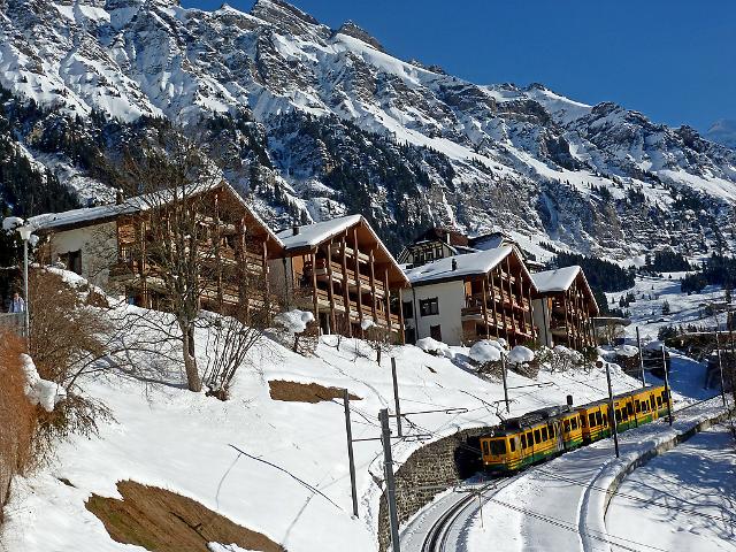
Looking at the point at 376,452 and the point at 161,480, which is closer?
the point at 161,480

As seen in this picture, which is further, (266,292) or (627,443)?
(627,443)

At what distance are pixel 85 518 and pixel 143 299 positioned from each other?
24913 millimetres

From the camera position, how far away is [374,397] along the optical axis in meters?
45.6

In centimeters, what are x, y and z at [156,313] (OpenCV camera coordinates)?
(-926, 164, 4016)

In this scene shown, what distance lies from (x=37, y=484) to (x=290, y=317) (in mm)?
29757

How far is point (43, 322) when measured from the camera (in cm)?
2538

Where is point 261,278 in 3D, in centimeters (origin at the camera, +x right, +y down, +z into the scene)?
(-568, 15, 4888)

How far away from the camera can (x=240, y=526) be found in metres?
24.0

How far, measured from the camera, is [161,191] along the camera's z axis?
36000 mm

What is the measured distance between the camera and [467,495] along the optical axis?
40125mm

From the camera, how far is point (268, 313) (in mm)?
42531

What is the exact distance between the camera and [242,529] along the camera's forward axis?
23766 mm

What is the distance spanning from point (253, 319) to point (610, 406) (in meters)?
26.0

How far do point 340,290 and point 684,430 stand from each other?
25.9 meters

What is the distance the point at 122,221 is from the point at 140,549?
27.2 m

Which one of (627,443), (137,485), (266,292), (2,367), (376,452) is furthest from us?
(627,443)

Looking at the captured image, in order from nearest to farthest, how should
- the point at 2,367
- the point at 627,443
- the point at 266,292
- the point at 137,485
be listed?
the point at 2,367
the point at 137,485
the point at 266,292
the point at 627,443

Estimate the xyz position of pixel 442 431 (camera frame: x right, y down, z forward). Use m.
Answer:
(3.54, 7.44, 43.69)

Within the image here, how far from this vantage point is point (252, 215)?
55719 millimetres

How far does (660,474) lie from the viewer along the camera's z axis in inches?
1847

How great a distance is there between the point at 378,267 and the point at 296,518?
48.4m

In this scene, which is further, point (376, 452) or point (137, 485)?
point (376, 452)
